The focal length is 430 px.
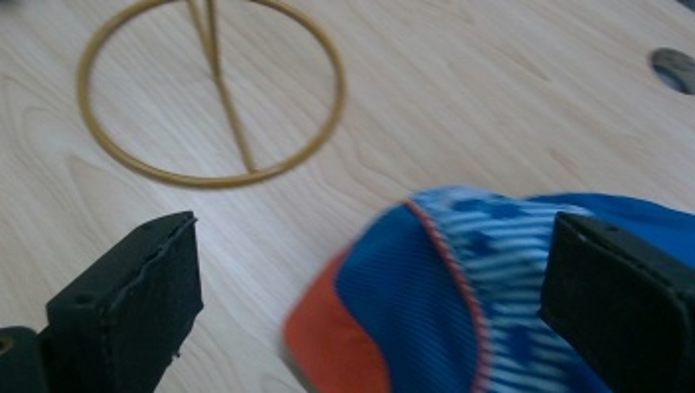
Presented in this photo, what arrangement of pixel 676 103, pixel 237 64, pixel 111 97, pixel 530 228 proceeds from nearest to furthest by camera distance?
pixel 530 228, pixel 111 97, pixel 237 64, pixel 676 103

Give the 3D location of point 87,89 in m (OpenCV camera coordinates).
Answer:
(-0.151, -0.062, 0.245)

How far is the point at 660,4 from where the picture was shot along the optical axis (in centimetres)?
38.5

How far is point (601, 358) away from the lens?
8.0cm

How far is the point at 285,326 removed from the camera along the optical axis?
0.185 metres

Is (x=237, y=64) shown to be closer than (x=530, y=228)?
No

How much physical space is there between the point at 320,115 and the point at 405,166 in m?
0.060

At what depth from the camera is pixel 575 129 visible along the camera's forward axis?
294 mm

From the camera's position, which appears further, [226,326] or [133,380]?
[226,326]

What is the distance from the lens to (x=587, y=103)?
308 mm

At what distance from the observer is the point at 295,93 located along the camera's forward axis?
26.8 cm

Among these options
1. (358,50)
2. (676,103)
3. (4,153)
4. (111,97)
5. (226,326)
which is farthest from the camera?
(676,103)

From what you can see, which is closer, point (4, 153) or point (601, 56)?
point (4, 153)

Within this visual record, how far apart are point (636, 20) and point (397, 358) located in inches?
14.68

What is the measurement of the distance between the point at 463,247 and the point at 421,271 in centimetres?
1.7

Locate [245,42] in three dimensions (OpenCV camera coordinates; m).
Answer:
(-0.067, -0.102, 0.283)

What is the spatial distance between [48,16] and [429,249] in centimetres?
28.0

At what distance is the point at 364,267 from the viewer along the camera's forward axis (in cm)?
16.2

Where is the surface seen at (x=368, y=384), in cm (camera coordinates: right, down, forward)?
(0.8, 7.4, 16.7)

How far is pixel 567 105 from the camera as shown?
0.304 m

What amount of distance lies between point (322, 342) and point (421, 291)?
5.3 cm

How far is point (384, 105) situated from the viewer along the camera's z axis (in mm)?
276

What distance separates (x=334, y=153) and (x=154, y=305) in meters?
0.186
